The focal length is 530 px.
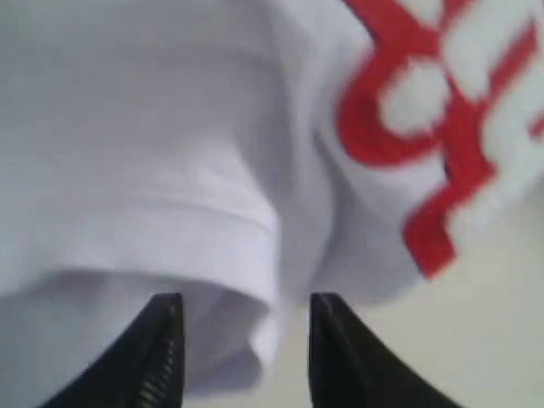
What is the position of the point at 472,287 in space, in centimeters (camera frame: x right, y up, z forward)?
(8.7, -3.6, 24.1)

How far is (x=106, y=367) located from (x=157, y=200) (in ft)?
0.389

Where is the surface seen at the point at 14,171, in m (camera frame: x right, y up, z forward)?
(-0.092, 0.012, 0.187)

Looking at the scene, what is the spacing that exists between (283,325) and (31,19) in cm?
15.0

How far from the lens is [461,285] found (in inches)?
9.44

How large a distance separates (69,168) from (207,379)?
3.77 inches

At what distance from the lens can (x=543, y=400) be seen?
264 mm

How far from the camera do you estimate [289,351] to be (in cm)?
22.8

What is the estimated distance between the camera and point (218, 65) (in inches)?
7.76

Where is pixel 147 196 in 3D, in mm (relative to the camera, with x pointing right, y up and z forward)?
(-47, 3, 198)

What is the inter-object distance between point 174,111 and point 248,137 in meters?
0.030

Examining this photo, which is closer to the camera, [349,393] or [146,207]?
[349,393]

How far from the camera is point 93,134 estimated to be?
0.191 m

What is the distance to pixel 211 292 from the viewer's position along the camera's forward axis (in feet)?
0.667

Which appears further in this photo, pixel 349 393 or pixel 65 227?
pixel 65 227

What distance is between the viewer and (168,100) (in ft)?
0.640

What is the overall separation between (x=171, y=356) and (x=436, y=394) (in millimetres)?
62

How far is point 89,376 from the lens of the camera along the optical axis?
3.19 inches

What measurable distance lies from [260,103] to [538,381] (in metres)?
0.184

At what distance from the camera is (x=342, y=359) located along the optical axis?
102mm

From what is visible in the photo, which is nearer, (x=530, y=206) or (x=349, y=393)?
(x=349, y=393)
